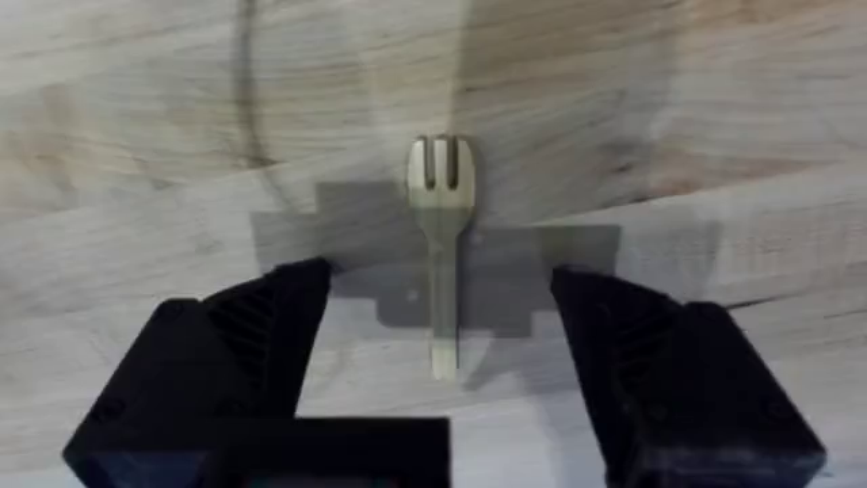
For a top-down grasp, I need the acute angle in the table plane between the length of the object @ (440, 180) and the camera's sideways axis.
89 deg
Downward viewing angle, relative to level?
62 deg
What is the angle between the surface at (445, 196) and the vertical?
83 deg
